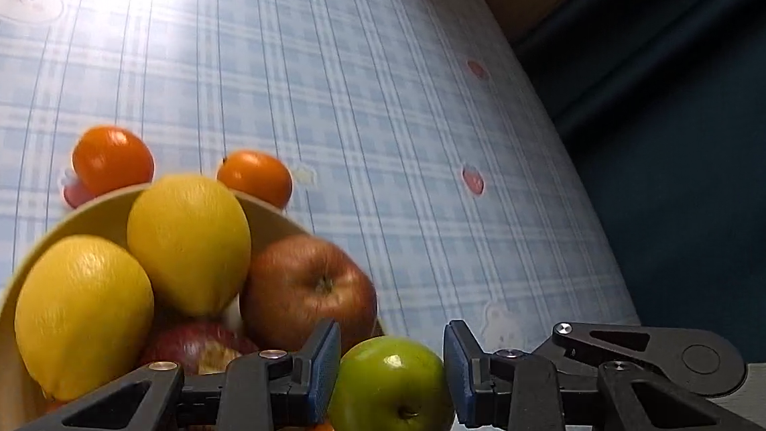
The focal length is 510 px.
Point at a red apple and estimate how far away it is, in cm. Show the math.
Location: (304, 281)
Opposite edges: (240, 293), (375, 293)
Size in pixels = 375 - 240 = 135 px
True size ≈ 5.8 cm
Depth = focal length · true size / size in pixels = 510 · 5.8 / 135 = 21.9 cm
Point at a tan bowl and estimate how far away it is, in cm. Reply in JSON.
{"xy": [14, 396], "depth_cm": 12.8}
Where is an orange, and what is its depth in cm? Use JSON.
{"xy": [110, 157], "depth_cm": 20.0}
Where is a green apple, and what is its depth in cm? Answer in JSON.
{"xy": [390, 408], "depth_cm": 12.4}
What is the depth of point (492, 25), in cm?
59.3
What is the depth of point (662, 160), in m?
0.52
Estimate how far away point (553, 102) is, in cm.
66.4
